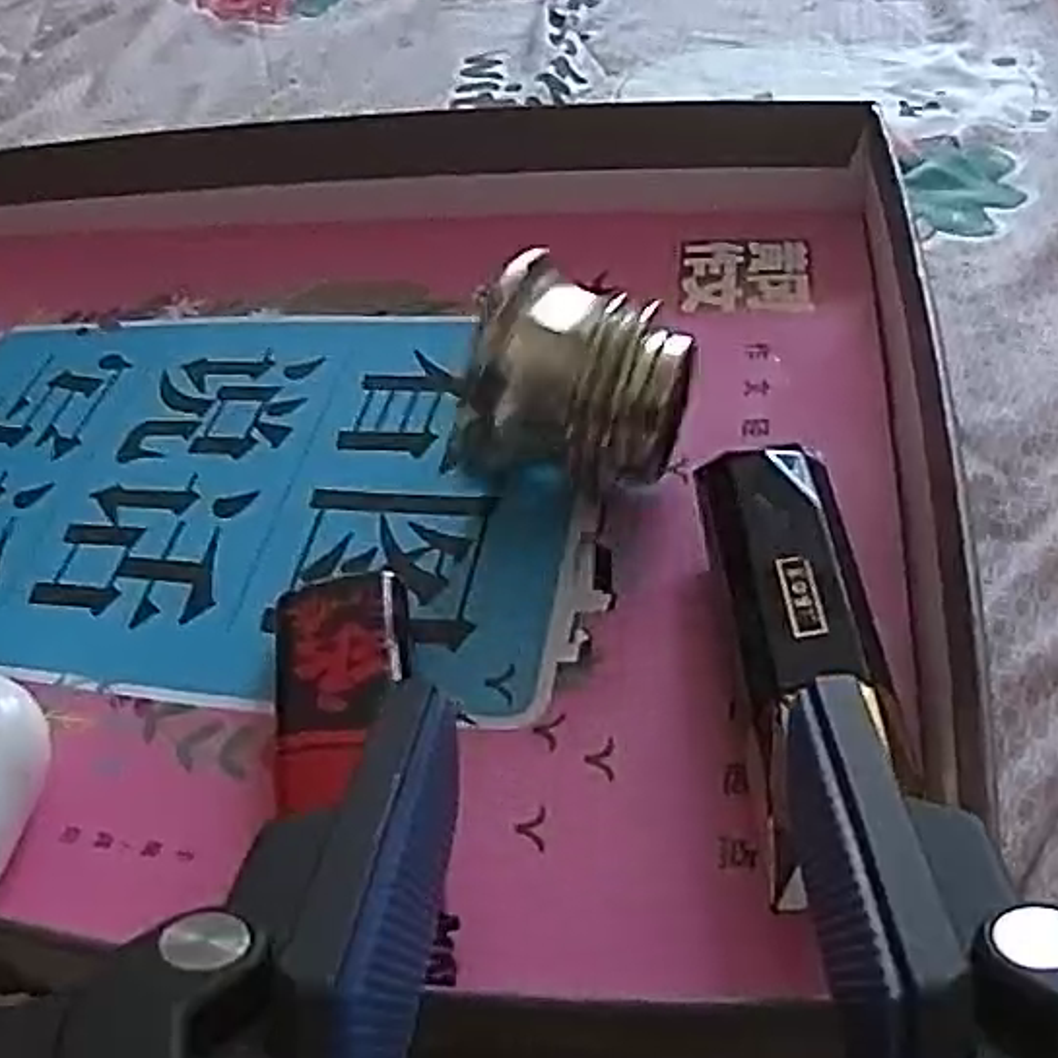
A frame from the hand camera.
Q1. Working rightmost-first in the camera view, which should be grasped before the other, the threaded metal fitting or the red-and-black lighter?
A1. The threaded metal fitting

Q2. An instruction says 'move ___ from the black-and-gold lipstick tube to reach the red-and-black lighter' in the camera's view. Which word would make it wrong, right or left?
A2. Right

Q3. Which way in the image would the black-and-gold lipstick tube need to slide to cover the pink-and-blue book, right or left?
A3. Left

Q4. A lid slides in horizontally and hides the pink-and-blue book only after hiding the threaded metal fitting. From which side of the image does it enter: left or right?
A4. Right

